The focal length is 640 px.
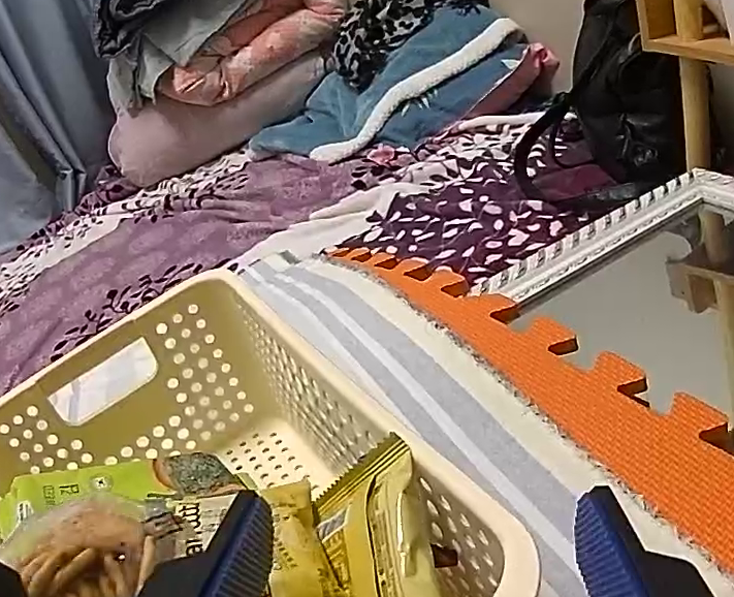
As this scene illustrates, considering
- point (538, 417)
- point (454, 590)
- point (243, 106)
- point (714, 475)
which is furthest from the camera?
point (243, 106)

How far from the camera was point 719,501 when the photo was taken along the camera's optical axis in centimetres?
24.2

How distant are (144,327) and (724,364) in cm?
34.0

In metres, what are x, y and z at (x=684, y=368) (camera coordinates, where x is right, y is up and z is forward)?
(0.186, -0.039, 0.338)

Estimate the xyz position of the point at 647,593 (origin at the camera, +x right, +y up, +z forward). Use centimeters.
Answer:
(4.1, -4.3, 7.9)

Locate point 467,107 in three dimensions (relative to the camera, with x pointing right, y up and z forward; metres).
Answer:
(0.180, 0.354, 1.129)

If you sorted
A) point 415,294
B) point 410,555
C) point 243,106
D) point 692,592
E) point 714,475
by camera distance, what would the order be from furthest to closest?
point 243,106
point 415,294
point 714,475
point 410,555
point 692,592

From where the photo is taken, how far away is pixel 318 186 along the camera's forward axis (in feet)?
3.521

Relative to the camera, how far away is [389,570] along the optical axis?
166 mm

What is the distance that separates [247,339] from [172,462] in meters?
0.083

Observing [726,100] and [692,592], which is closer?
[692,592]

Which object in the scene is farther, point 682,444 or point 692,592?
point 682,444

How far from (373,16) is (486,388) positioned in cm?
106.0

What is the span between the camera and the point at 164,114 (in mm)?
1362

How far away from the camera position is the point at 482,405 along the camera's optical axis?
1.136ft

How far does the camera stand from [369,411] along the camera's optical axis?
0.703 ft

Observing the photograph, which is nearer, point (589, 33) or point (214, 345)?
point (214, 345)

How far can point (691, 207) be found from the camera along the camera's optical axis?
0.503 metres

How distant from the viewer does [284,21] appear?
1334 mm

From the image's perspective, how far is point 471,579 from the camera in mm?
196

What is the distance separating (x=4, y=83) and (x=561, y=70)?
4.251 ft

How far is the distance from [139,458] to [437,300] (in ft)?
0.772

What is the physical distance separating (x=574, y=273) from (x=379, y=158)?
0.683 meters
